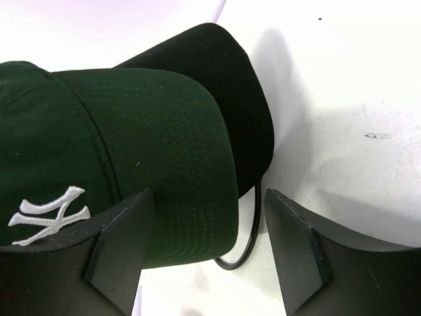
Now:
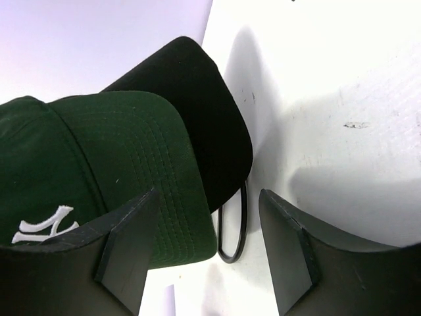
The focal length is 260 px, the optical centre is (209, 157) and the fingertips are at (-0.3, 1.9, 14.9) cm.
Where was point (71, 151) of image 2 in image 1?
[85, 126]
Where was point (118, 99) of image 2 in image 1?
[142, 76]
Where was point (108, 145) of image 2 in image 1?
[129, 124]
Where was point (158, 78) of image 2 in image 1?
[181, 61]
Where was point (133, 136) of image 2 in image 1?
[160, 116]
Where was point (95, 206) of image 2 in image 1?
[109, 190]
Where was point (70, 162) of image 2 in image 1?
[83, 138]
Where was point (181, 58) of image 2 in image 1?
[208, 43]
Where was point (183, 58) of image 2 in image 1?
[211, 44]
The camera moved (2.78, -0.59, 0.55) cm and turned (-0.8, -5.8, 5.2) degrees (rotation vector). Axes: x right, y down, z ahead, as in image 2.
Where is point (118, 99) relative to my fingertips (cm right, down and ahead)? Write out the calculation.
Match in image 1: (142, 76)
Lens distortion: small
Corrected for the turn = (142, 76) rotated by (0.8, 5.8, -5.2) degrees = (162, 79)
Parallax in x = 162 - 118 = 44 px
Pixels from centre = 162 - 209 = -47 px
Depth = (focal length · move right - pixels from centre · move ahead) / parallax = (260 · 2.78 - (-47) · 0.55) / 44 = (722.8 - (-25.85)) / 44 = 748.65 / 44 = 17.0 cm
Right of the camera = (x - centre x) · depth / focal length = (118 - 209) · 17.0 / 260 = -6.0 cm
Down from the camera = (y - centre y) · depth / focal length = (99 - 157) · 17.0 / 260 = -3.8 cm
From the fingertips = (right, down, depth) - fingertips = (-6.0, -3.8, 17.0) - (-0.3, 1.9, 14.9) = (-5.7, -5.7, 2.1) cm
If I closed now, would that point be between the fingertips? no
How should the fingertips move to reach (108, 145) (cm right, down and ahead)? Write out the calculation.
Match in image 1: (129, 124)
Lens distortion: small
Corrected for the turn = (129, 124) rotated by (0.8, 5.8, -5.2) degrees = (154, 127)
Parallax in x = 154 - 108 = 46 px
Pixels from centre = 154 - 209 = -55 px
Depth = (focal length · move right - pixels from centre · move ahead) / parallax = (260 · 2.78 - (-55) · 0.55) / 46 = (722.8 - (-30.25)) / 46 = 753.05 / 46 = 16.4 cm
Right of the camera = (x - centre x) · depth / focal length = (108 - 209) · 16.4 / 260 = -6.4 cm
Down from the camera = (y - centre y) · depth / focal length = (145 - 157) · 16.4 / 260 = -0.8 cm
From the fingertips = (right, down, depth) - fingertips = (-6.4, -0.8, 16.4) - (-0.3, 1.9, 14.9) = (-6.1, -2.7, 1.5) cm
If I closed now, would that point be between the fingertips? no
